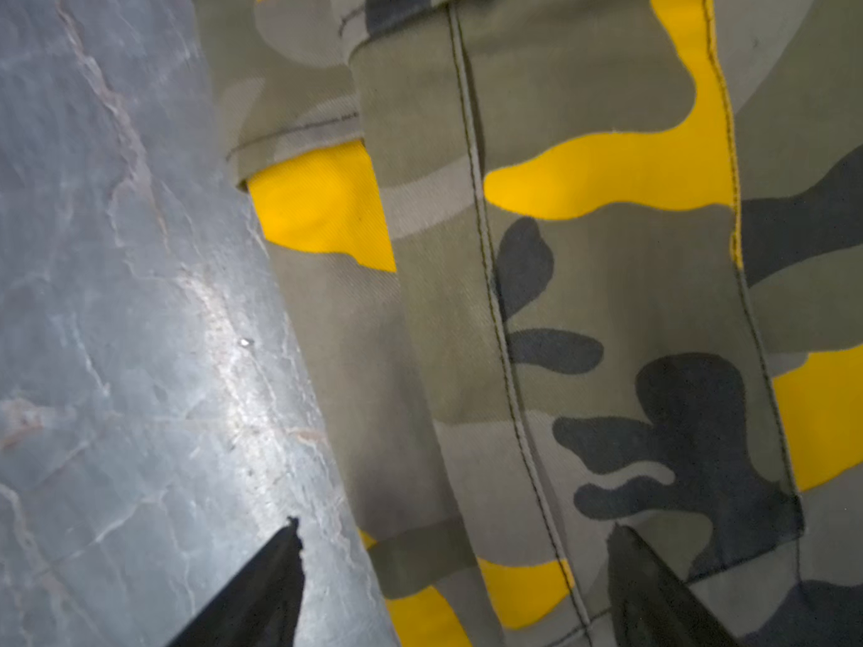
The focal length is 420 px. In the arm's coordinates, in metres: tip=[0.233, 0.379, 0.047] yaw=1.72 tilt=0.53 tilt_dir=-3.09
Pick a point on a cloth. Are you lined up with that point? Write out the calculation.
Cloth: at (658, 312)
Spot straight below the gripper: (441, 506)
Error right in the image ≈ 0.062 m
Error up in the image ≈ 0.051 m
Image right, in the arm's axes = (cos(yaw), sin(yaw)) = (cos(1.72), sin(1.72)) = (-0.149, 0.989)
Image up, in the arm's axes = (-sin(yaw), cos(yaw)) = (-0.989, -0.149)
Move = error right × image right + error up × image up = 0.062 × (-0.149, 0.989) + 0.051 × (-0.989, -0.149) = (-0.060, 0.054) m
New position = tip + move = (0.233, 0.379) + (-0.060, 0.054) = (0.173, 0.433) m
Distance to move = √((-0.060)² + 0.054²) = 0.081 m
Lined up (within 0.02 m)? 0.081 ≥ 0.02, so no
